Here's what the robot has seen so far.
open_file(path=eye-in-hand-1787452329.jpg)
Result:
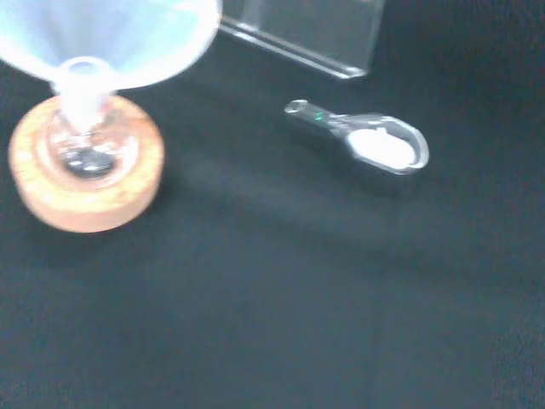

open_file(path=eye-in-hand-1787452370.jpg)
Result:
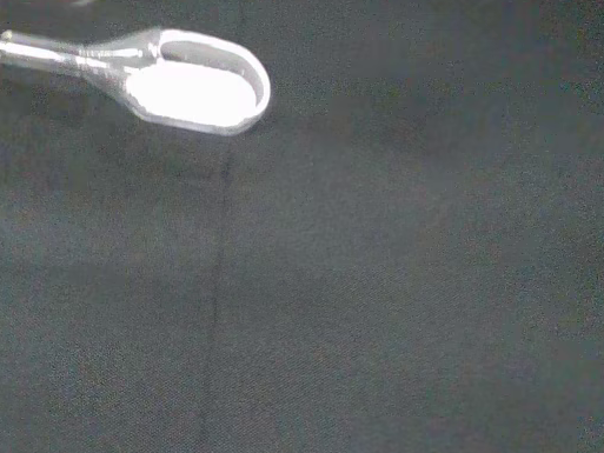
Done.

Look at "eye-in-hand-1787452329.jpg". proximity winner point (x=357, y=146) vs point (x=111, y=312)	point (x=111, y=312)
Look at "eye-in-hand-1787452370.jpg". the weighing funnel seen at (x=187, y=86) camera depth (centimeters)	29
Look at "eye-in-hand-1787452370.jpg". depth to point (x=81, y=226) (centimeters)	26
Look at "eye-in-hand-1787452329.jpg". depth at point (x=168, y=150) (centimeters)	34
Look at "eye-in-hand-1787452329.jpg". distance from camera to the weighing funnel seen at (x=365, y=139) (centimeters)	38
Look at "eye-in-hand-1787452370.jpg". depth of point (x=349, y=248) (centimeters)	28
